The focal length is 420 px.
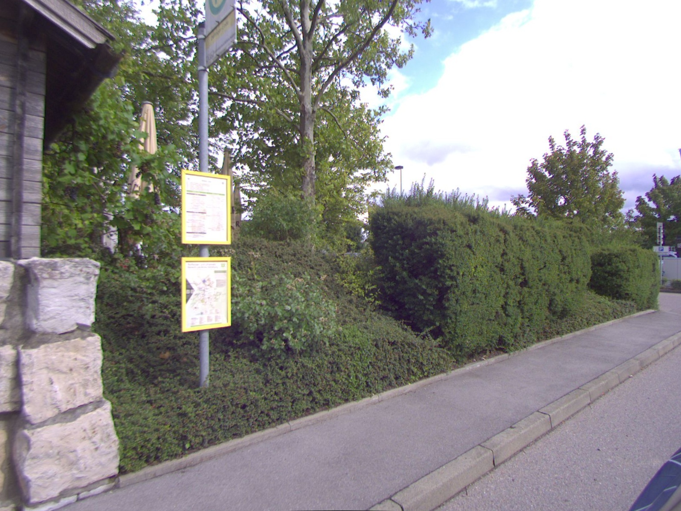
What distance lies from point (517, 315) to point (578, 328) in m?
2.54

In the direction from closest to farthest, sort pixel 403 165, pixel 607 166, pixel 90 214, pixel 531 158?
pixel 90 214 < pixel 607 166 < pixel 531 158 < pixel 403 165

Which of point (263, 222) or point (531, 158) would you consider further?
point (531, 158)

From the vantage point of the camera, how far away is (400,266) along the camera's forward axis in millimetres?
4802

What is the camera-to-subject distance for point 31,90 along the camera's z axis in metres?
2.60

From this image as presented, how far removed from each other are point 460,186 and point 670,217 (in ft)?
96.0

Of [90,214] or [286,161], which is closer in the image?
[90,214]

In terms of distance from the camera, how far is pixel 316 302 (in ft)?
14.3

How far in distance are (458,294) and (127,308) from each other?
3216mm

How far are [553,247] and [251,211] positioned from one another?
4.44 m

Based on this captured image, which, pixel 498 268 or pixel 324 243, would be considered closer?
pixel 498 268

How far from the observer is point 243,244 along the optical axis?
4610 millimetres

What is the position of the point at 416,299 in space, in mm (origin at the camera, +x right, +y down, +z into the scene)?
(862, 484, 4785)

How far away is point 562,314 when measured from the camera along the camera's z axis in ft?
23.0

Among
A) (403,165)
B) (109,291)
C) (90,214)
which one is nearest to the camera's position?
(109,291)

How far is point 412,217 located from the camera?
15.8 ft

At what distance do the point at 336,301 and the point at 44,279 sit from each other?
269 centimetres

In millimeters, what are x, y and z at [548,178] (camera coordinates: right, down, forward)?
(10918, -3884, 22027)

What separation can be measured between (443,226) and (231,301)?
2.34 meters

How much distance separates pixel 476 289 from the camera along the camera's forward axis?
4.88 meters

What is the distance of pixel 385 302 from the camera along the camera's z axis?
5.15 m

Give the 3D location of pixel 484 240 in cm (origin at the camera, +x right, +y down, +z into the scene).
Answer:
(170, -17, 496)

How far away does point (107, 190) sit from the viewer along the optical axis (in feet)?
13.0
